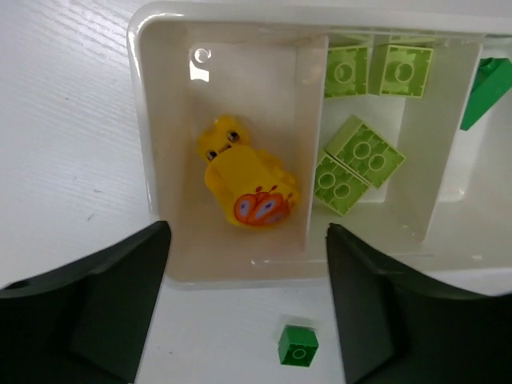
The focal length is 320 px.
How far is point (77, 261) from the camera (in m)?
0.097
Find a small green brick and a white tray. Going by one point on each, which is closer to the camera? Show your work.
Small green brick: at (298, 348), depth ≈ 31.2 cm
White tray: at (203, 66), depth ≈ 21.5 cm
Comparison: 21.5 < 31.2
Closer: white tray
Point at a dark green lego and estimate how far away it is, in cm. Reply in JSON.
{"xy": [493, 79], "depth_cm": 20.9}
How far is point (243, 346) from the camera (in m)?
0.330
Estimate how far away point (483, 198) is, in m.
0.261
